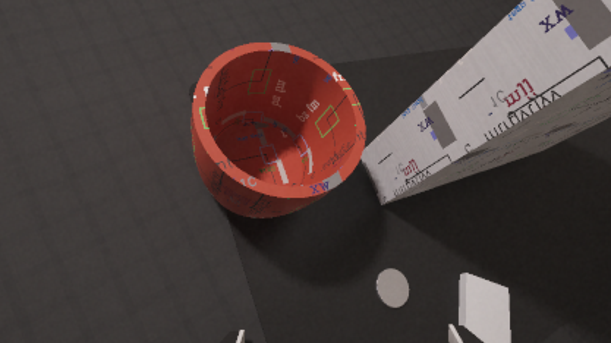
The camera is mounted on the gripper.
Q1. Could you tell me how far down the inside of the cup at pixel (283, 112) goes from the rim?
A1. 5.6 cm

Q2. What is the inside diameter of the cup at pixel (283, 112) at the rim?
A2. 6.7 cm

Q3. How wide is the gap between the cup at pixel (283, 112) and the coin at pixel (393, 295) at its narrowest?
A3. 5.8 cm

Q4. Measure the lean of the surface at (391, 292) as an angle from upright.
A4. 90 deg

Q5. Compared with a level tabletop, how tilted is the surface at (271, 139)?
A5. 0 deg

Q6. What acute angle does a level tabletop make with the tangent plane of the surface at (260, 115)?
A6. 75 deg

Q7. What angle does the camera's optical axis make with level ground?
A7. 61 deg

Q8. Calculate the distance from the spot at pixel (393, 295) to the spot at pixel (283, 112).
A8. 11.6 cm

